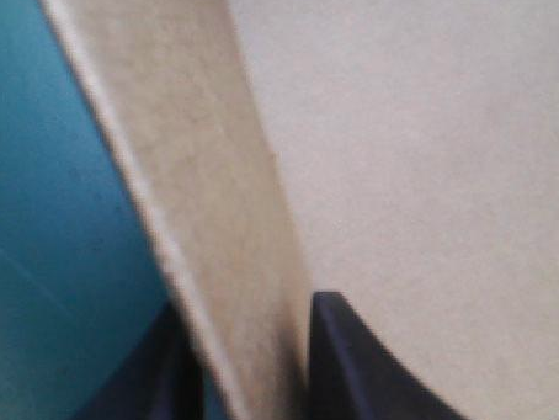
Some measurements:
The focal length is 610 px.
How far from the camera would you say point [193, 393] is in mm? Leave out the unit.
102
What distance separates point [92, 160] from the camera in mm? Leave out the unit.
259
Looking at this photo, what's the depth of point [80, 190] in mm? Leave out the unit.
258
I want to know how far point [74, 403] is from the camera. Give it in mm. Leave out the unit.
256
